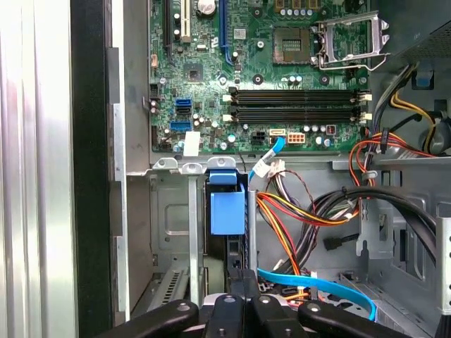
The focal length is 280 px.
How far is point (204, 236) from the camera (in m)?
0.177
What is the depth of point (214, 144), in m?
0.310
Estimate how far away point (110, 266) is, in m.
0.156
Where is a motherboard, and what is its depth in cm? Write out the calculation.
Pixel: (237, 77)
Edge pixels: (149, 76), (366, 76)
Size in pixels = 366 - 149 = 217 px
True size: about 24.3 cm
Distance = focal length * true size / size in pixels = 280 * 24.3 / 217 = 31.4 cm
